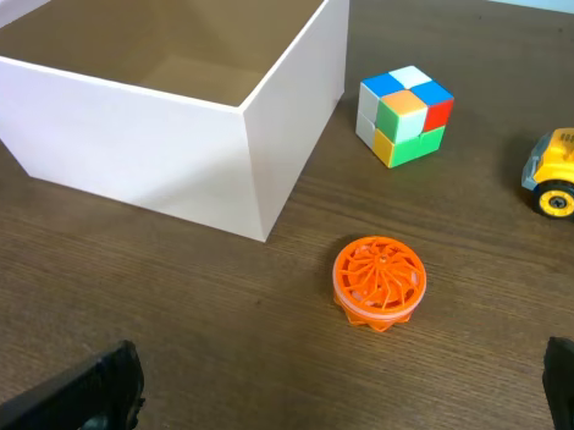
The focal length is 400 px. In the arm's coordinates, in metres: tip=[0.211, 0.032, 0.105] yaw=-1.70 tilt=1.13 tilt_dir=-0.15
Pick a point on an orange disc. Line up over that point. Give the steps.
Orange disc: pixel (377, 268)
Where the gripper would land: below the picture
Offset right in the picture ~ 0.029 m
Offset up in the picture ~ 0.088 m
Picture right, in the arm's axes = (cos(yaw), sin(yaw)) = (cos(-1.70), sin(-1.70)) = (-0.129, -0.992)
Picture up, in the arm's axes = (-sin(yaw), cos(yaw)) = (0.992, -0.129)
Move = offset right * picture right + offset up * picture up = 0.029 * (-0.129, -0.992) + 0.088 * (0.992, -0.129) = (0.084, -0.040) m
Target = tip + move = (0.211, 0.032) + (0.084, -0.040) = (0.295, -0.008) m
Distance to move = sqrt(0.084**2 + (-0.040)**2) = 0.093 m
Already lined up (within 0.02 m)? 0.093 >= 0.02, so no
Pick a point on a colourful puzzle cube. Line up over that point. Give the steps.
Colourful puzzle cube: pixel (404, 103)
Where the gripper would land: below the picture
Offset right in the picture ~ 0.053 m
Offset up in the picture ~ 0.209 m
Picture right, in the arm's axes = (cos(yaw), sin(yaw)) = (cos(-1.70), sin(-1.70)) = (-0.129, -0.992)
Picture up, in the arm's axes = (-sin(yaw), cos(yaw)) = (0.992, -0.129)
Move = offset right * picture right + offset up * picture up = 0.053 * (-0.129, -0.992) + 0.209 * (0.992, -0.129) = (0.200, -0.080) m
Target = tip + move = (0.211, 0.032) + (0.200, -0.080) = (0.411, -0.048) m
Distance to move = sqrt(0.200**2 + (-0.080)**2) = 0.215 m
Already lined up (within 0.02 m)? 0.215 >= 0.02, so no
